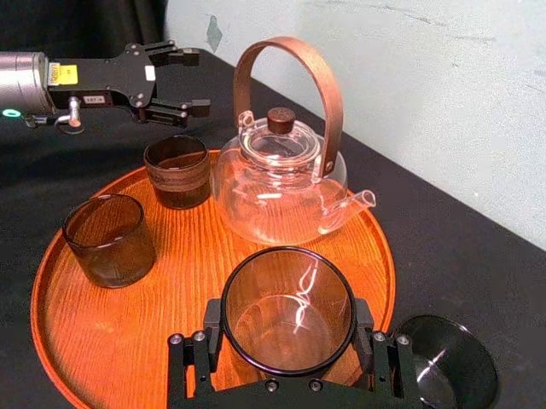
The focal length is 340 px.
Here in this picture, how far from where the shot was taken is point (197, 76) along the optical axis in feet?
2.253

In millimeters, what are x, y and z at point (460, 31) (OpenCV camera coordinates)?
(193, -186, 347)

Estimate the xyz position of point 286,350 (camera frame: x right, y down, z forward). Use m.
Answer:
(0.006, 0.078, 0.186)

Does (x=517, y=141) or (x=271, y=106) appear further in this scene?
(x=271, y=106)

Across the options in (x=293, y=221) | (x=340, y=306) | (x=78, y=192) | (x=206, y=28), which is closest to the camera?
(x=340, y=306)

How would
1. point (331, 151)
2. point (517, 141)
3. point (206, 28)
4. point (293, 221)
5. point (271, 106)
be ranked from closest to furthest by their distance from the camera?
1. point (331, 151)
2. point (293, 221)
3. point (517, 141)
4. point (271, 106)
5. point (206, 28)

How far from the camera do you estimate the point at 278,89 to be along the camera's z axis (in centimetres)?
63.8

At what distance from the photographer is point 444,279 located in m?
0.326

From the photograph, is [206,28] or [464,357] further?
[206,28]

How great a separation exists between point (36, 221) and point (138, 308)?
0.179 metres

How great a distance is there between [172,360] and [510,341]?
0.283m

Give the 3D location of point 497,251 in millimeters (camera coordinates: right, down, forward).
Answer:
(237, 45, 355)

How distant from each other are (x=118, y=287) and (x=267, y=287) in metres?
0.171

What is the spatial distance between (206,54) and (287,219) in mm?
619

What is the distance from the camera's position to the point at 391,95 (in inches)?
17.48

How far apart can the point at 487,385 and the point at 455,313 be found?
0.095 meters

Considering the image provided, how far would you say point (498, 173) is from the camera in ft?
1.223

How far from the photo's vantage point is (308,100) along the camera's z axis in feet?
1.909

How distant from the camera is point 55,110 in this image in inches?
12.91

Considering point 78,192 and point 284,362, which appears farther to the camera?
point 78,192

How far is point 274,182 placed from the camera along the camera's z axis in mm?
306

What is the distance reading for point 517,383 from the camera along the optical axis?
0.840 ft

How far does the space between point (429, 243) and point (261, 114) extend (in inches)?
13.49
